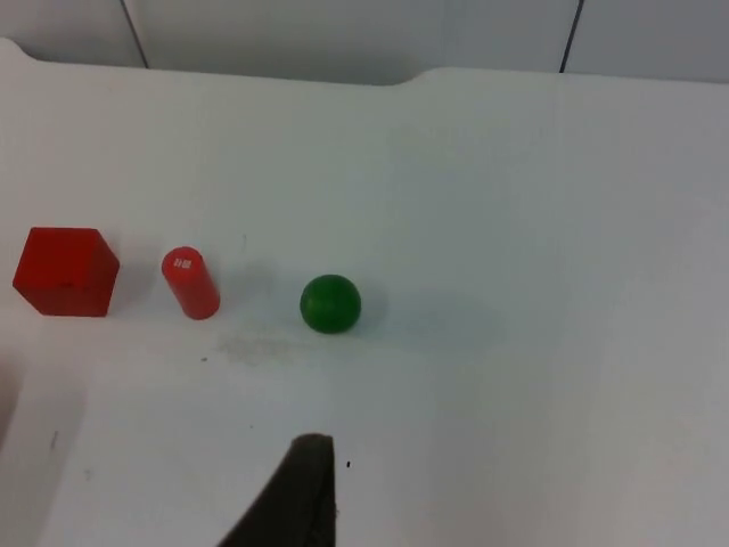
(1) How far is the spot at (541, 277) from where the picture was taken in centimeters? Roughly is fine. Format: JSON
Solution: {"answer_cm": 54}
(2) From the spot at (370, 312), how far is the spot at (666, 307) in centimeters? Roughly is fine. Format: JSON
Solution: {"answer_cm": 22}
(3) Estimate depth: the spot at (478, 157). Give it in centimeters. Roughly is fine. Format: JSON
Solution: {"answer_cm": 60}
